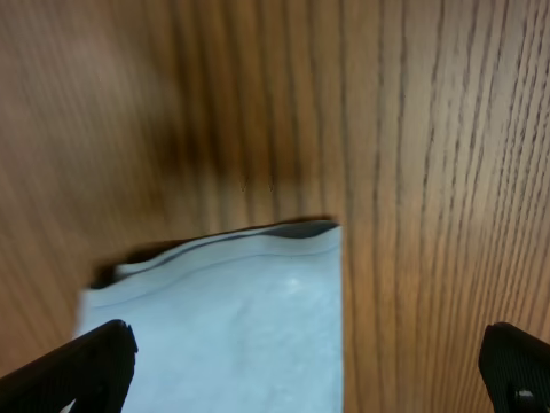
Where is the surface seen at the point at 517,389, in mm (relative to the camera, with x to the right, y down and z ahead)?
(53, 40, 76)

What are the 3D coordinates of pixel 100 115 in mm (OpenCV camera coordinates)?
(-56, -29, 125)

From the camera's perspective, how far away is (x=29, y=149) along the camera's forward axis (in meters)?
0.128

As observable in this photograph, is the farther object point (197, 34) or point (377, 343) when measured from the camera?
point (377, 343)

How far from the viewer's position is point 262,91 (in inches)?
4.86

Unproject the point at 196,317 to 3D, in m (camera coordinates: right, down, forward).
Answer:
(-0.033, 0.047, 0.161)

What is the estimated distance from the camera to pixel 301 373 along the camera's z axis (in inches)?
7.08

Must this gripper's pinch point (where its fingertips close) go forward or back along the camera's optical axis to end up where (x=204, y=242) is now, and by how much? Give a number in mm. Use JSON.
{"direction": "forward", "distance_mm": 52}

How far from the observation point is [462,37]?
11.9 centimetres

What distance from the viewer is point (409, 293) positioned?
0.165 metres

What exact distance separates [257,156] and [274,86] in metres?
0.025

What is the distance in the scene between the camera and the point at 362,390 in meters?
0.191

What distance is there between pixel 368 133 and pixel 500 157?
0.182 ft

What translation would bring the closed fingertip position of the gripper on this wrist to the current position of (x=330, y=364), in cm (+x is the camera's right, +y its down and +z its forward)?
(1.9, 4.2, 8.4)

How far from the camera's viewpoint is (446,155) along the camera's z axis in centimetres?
13.7

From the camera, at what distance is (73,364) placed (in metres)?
0.075

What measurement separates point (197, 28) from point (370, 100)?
0.060 metres

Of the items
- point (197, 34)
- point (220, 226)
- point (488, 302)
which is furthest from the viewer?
point (488, 302)

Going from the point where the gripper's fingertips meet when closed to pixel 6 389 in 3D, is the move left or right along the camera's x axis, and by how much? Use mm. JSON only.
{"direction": "left", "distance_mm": 51}

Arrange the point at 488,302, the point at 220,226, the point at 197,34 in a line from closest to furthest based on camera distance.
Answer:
1. the point at 197,34
2. the point at 220,226
3. the point at 488,302

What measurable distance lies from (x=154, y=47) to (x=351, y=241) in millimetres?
99

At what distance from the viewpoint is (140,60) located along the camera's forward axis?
4.64 inches

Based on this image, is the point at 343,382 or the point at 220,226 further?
the point at 343,382

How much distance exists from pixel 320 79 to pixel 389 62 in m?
0.024

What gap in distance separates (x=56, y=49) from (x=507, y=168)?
0.162 meters

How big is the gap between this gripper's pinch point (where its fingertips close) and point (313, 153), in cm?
6.7

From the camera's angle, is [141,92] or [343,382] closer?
[141,92]
